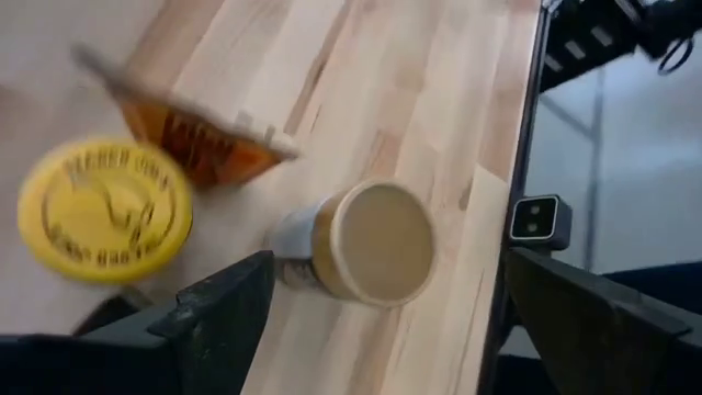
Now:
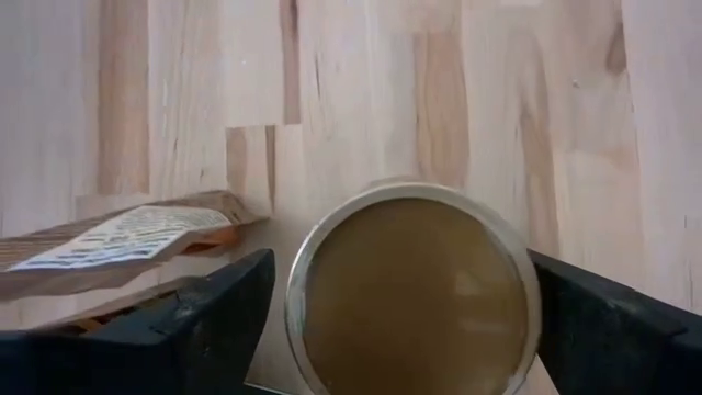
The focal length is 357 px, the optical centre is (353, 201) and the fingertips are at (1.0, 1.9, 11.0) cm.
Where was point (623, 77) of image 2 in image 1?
[464, 213]
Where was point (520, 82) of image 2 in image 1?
[419, 193]
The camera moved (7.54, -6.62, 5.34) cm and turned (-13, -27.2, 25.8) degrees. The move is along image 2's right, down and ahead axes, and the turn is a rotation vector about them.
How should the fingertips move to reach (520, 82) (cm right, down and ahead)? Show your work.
Match in image 1: (419, 193)
Lens distortion: small
Without the rotation = (419, 193) rotated by (13, 27.2, -25.8) degrees = (595, 17)
Shift in x = 595 - 520 = 75 px
Pixels from centre = 595 - 353 = 242 px
Depth = (focal length × move right - pixels from centre × move ahead) / shift = (357 × 7.54 - 242 × 5.34) / 75 = (2691.78 - 1292.28) / 75 = 1399.5 / 75 = 18.7 cm
Right of the camera ≈ 8.9 cm
Down from the camera ≈ -6.3 cm
From the fingertips = (right, down, depth) - fingertips = (8.9, -6.3, 18.7) - (1.0, 1.9, 11.0) = (7.9, -8.2, 7.7) cm
Between the fingers? no
